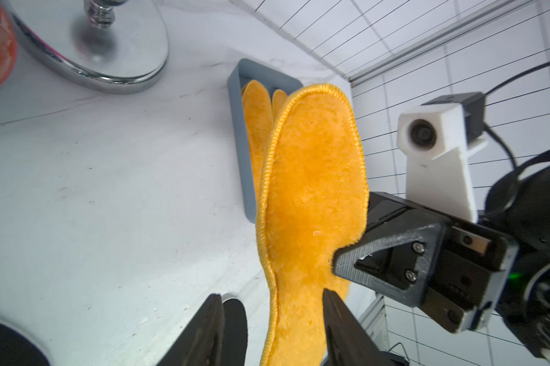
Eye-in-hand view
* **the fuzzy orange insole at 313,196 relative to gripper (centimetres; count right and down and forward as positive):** (2.7, -3.1, 3.6)
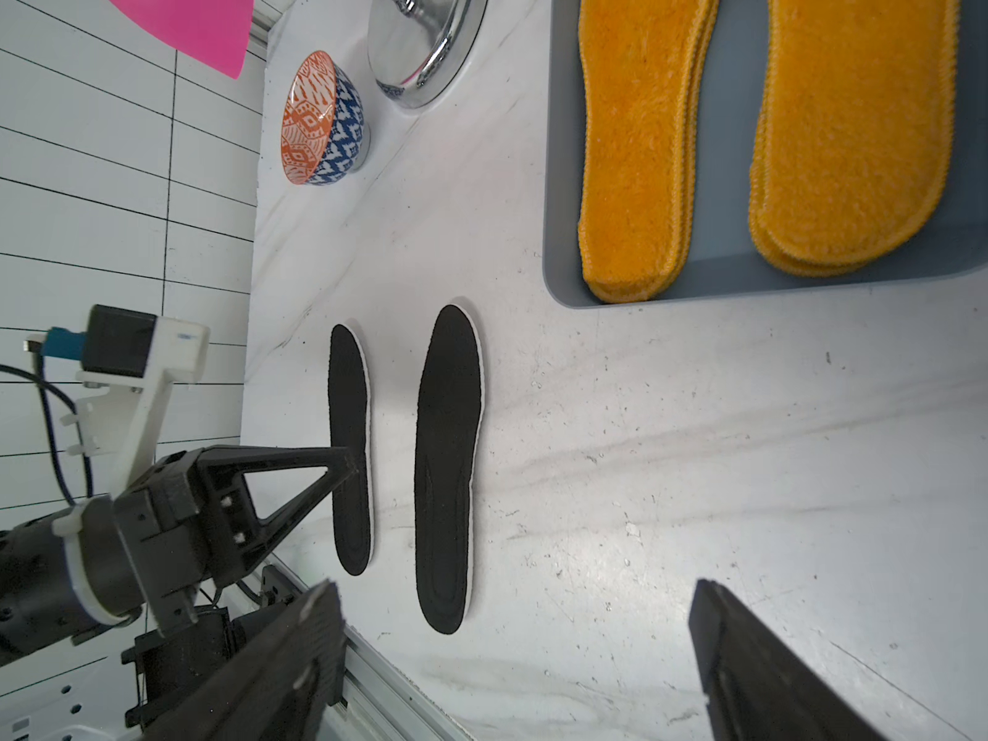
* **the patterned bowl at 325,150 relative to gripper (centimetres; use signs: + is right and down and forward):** (-18.2, -8.7, 36.6)
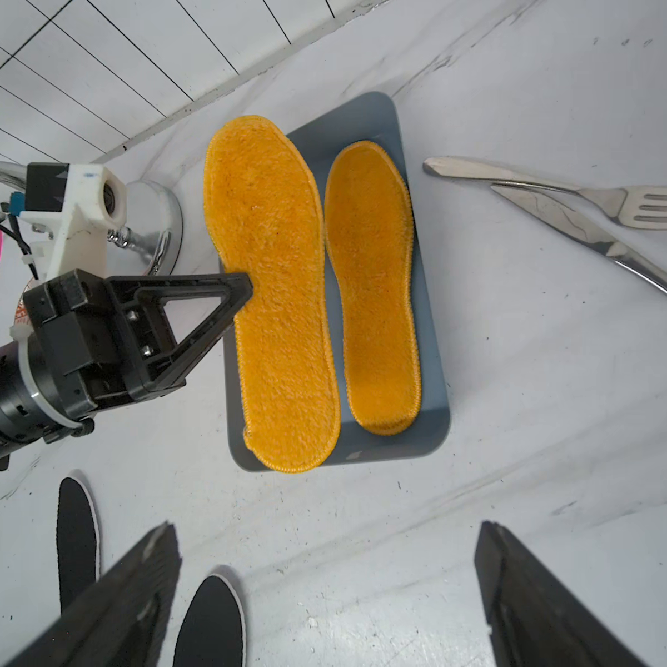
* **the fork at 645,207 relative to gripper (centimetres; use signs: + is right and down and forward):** (20.1, -4.9, 18.6)
